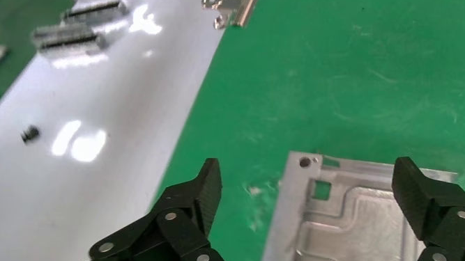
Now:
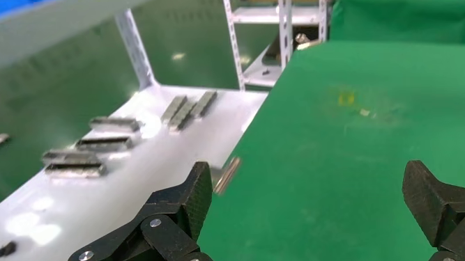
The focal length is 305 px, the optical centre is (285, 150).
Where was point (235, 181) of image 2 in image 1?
[258, 11]
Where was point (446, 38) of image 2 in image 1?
out of view
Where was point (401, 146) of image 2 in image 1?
out of view
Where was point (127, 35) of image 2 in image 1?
out of view
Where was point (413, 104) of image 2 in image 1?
out of view
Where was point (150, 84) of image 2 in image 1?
out of view
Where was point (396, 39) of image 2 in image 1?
out of view
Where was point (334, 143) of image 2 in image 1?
out of view
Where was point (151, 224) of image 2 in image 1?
on the gripper
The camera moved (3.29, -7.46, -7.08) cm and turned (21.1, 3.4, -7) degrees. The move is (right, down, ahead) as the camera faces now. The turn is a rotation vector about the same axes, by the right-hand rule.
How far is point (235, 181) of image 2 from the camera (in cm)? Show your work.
Same point in image 1: (258, 11)
Lens distortion: small
With the camera's turn undone = (258, 11) rotated by (-21.1, -3.4, 7) degrees = (252, 128)
Parallax in y = 128 − 181 = -53 px
Pixels from centre = 128 − 150 = -22 px
Depth = (focal length × move down − pixels from centre × move ahead) / parallax = (305 × (-7.46) − (-22) × (-7.08)) / (-53) = (-2275.3 − 155.76) / (-53) = -2431.06 / (-53) = 45.9 cm
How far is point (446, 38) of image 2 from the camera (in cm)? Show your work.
Same point in image 1: out of view, so can't triangulate
Depth by eye ≈ 123.5 cm
